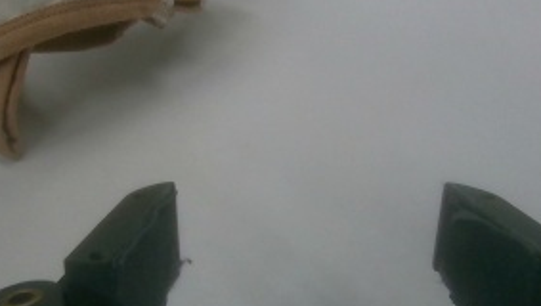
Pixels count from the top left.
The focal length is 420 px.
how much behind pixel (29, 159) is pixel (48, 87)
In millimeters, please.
~41 millimeters
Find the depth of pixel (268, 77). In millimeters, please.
~230 millimeters
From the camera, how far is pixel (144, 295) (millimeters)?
~74 millimeters
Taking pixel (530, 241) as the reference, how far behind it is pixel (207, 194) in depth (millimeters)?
~106 millimeters
